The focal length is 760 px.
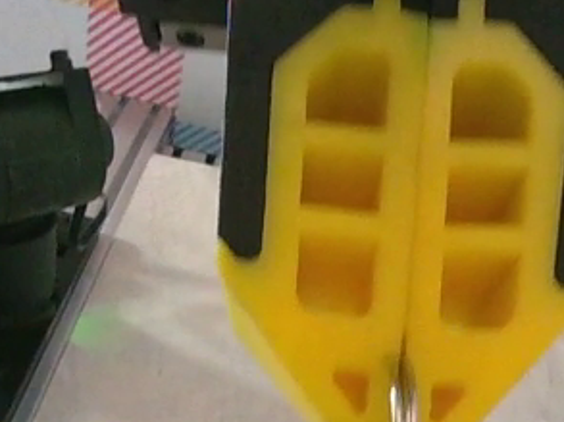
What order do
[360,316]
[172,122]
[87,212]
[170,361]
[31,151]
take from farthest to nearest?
[172,122], [87,212], [170,361], [31,151], [360,316]

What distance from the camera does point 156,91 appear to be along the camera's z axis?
0.710 meters

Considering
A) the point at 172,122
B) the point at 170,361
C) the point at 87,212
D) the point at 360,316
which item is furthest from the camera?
the point at 172,122

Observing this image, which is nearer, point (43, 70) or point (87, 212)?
point (43, 70)

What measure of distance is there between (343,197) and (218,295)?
0.401 metres

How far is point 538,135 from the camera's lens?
9.8 centimetres

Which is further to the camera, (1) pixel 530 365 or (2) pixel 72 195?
(2) pixel 72 195

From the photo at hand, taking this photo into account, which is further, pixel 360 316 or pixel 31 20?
pixel 31 20

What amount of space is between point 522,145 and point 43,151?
30.0 cm

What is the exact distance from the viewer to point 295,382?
9.7cm

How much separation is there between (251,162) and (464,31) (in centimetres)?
3.2

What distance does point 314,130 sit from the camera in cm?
9.9

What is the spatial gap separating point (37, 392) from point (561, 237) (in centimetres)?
35.4

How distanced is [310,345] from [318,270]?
0.034ft

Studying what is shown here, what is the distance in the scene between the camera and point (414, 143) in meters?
0.099

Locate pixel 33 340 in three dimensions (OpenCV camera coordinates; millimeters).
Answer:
(-137, 72, 417)

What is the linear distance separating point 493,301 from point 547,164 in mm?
20

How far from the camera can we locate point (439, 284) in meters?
0.098

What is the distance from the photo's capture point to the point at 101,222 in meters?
0.537

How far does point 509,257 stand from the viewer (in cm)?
9.9

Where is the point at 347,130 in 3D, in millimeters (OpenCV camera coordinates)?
(9, -10, 99)

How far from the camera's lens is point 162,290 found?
490 mm

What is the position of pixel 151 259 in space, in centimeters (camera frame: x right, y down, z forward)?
(-8.8, 3.3, 51.6)
